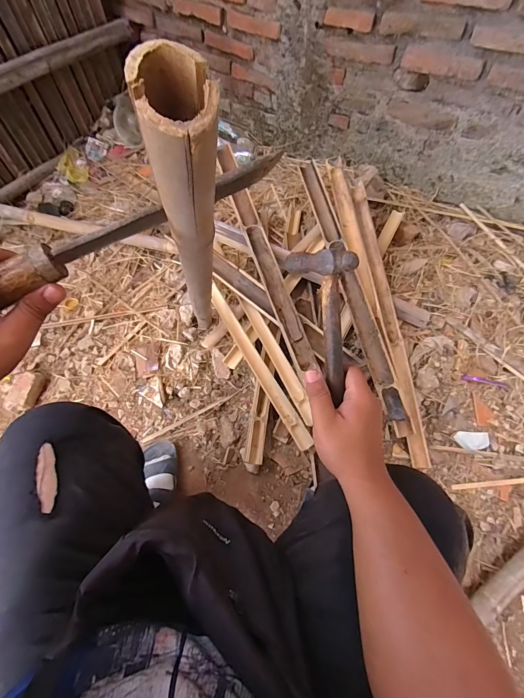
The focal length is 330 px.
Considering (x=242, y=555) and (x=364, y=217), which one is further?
(x=364, y=217)

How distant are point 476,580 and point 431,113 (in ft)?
4.32

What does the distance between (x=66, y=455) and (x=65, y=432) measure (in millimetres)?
31

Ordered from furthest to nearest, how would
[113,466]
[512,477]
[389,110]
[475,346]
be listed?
[389,110], [475,346], [512,477], [113,466]

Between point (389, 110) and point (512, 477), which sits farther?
point (389, 110)

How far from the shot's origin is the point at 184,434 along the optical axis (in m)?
0.83

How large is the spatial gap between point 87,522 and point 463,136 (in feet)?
4.67

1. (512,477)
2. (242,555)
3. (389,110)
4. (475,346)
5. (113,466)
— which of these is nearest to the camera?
(242,555)

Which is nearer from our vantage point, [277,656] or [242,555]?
[277,656]

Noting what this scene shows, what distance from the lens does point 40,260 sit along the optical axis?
0.26 meters

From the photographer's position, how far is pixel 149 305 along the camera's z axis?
100.8 centimetres

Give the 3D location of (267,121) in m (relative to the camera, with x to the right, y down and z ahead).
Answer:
(0.023, -0.917, 1.345)

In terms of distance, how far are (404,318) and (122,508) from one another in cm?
82.0

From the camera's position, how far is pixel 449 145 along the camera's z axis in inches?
43.98

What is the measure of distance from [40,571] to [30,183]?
147.2cm

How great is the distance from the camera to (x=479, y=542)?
29.55 inches

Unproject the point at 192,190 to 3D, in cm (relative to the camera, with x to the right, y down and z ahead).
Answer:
(-4.7, -10.8, 22.7)

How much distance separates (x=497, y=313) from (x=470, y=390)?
9.41 inches

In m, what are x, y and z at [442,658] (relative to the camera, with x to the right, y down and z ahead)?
(0.143, 0.244, 0.263)

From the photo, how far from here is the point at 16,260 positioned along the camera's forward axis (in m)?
0.26

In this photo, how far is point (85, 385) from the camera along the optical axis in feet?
2.95

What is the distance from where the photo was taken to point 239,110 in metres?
1.38

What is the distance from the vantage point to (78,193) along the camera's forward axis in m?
1.28
